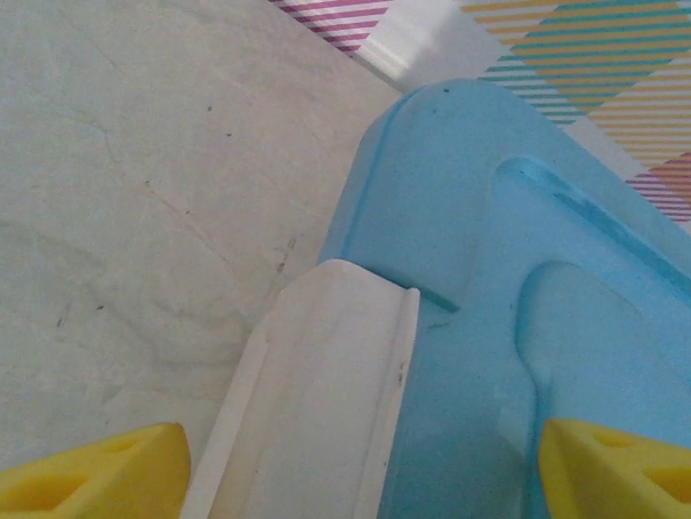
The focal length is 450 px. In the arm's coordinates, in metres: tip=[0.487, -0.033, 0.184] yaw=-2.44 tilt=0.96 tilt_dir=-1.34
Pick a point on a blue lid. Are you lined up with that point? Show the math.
Blue lid: at (548, 229)
Spot straight below the gripper: (362, 445)
Offset right in the image ~ 0.058 m
Offset up in the image ~ 0.060 m
Image right, in the arm's axes = (cos(yaw), sin(yaw)) = (cos(-2.44), sin(-2.44)) = (-0.764, -0.645)
Image up, in the arm's axes = (-sin(yaw), cos(yaw)) = (0.645, -0.764)
Move = offset right * image right + offset up * image up = 0.058 * (-0.764, -0.645) + 0.060 * (0.645, -0.764) = (-0.006, -0.083) m
Target = tip + move = (0.487, -0.033) + (-0.006, -0.083) = (0.481, -0.116) m
Length of the move = sqrt((-0.006)**2 + (-0.083)**2) = 0.083 m
Lined up (within 0.02 m)? 0.083 >= 0.02, so no
